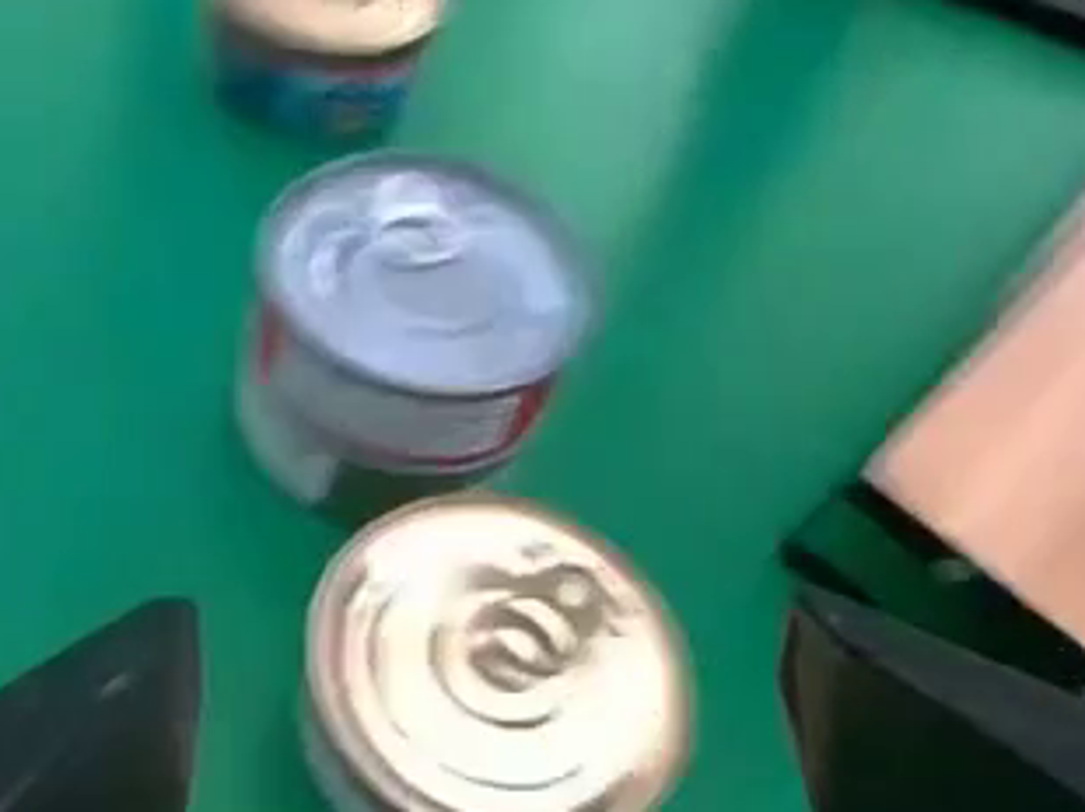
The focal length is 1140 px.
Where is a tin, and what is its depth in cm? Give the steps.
Position in the image: (495, 645)
Endpoints: (309, 766), (661, 602)
Apparent size = sqrt((661 - 309)^2 + (766 - 602)^2) = 388 px
Real size: about 8.6 cm
Distance = focal length * real size / apparent size = 1140 * 8.6 / 388 = 25.3 cm
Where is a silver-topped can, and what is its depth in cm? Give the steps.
Position in the image: (425, 295)
Endpoints: (258, 318), (563, 361)
Apparent size = sqrt((563 - 258)^2 + (361 - 318)^2) = 308 px
Real size: about 7.6 cm
Distance = focal length * real size / apparent size = 1140 * 7.6 / 308 = 28.1 cm
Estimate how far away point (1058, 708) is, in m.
0.078
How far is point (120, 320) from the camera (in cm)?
34.3
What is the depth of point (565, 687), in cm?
24.1
